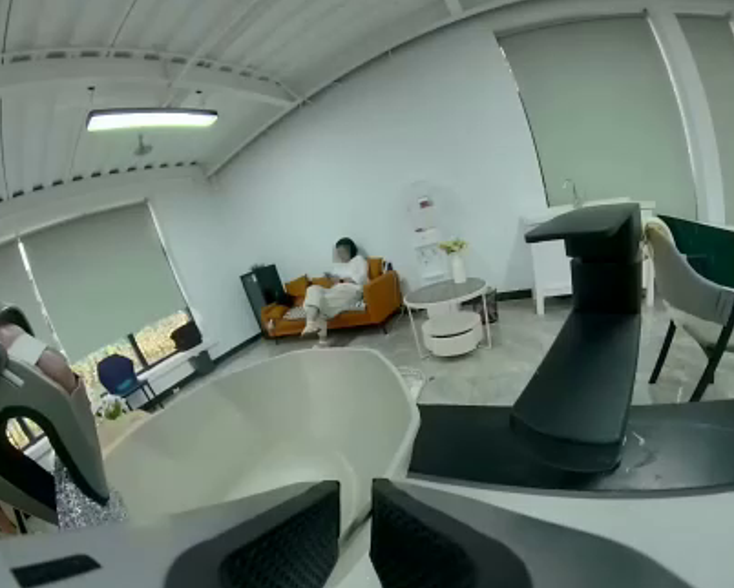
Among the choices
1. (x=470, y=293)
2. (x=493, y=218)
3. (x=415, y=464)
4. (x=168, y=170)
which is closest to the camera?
(x=415, y=464)

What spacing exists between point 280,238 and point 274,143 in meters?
1.193

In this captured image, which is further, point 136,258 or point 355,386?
point 136,258

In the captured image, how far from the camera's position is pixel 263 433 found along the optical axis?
0.977 feet

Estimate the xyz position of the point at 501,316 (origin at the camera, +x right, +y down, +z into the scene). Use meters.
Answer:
(1.153, 0.170, 2.256)

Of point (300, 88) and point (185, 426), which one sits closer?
point (185, 426)

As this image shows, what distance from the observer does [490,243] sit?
254.4 centimetres

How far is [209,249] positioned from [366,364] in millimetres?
4144

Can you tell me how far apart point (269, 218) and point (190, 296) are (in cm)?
150.6

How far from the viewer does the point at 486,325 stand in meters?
1.821

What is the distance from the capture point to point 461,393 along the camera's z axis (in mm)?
1448

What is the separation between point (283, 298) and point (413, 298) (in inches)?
82.15

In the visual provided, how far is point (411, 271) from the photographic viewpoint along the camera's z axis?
2.964 m

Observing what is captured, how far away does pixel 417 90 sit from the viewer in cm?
239.8

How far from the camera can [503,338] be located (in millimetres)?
1891

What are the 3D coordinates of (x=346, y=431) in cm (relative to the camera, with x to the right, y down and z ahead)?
(-2.1, 14.2, 26.2)

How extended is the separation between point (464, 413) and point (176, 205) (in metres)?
4.313

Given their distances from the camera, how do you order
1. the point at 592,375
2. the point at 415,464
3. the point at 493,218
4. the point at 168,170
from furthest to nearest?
the point at 168,170 > the point at 493,218 > the point at 415,464 > the point at 592,375

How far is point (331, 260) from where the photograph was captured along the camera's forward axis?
3353 millimetres

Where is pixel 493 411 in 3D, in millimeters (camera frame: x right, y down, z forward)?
(133, 117, 254)

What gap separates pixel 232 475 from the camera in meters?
0.256

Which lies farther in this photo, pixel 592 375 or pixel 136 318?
pixel 136 318

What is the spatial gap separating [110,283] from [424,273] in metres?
3.583
